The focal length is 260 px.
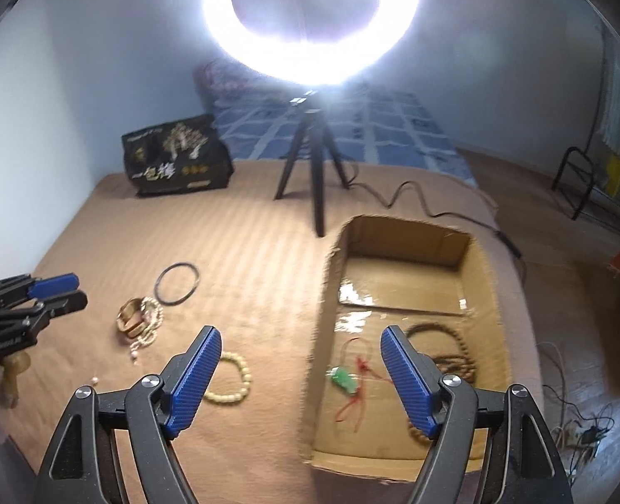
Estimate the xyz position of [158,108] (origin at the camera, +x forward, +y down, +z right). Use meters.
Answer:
(0.720, -0.543, -0.557)

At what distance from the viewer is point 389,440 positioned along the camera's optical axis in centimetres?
17.5

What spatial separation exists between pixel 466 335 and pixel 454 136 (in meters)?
1.583

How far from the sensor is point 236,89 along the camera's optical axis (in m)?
0.915

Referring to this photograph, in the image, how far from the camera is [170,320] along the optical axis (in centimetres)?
27.7

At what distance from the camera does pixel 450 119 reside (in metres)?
1.277

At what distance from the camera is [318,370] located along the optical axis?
20.1 cm

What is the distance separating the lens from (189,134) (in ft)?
1.327

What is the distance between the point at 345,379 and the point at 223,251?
24.3 cm

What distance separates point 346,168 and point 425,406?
490mm

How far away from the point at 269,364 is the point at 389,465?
15.4 cm

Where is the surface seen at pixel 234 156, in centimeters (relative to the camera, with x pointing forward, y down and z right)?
(59.7, -24.3, -18.8)

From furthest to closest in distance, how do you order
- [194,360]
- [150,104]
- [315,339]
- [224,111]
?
1. [224,111]
2. [150,104]
3. [315,339]
4. [194,360]

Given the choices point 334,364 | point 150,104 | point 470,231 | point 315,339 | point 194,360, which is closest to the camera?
point 194,360

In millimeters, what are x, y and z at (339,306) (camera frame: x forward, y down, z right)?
(277, 60, 33)

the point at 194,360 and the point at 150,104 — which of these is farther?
the point at 150,104

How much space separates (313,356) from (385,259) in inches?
7.02

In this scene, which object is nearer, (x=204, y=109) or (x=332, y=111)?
(x=332, y=111)

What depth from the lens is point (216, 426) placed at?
19.3 centimetres

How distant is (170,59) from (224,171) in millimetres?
750

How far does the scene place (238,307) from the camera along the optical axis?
28.9 cm

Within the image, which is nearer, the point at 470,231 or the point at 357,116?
the point at 470,231

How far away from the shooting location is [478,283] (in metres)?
0.244
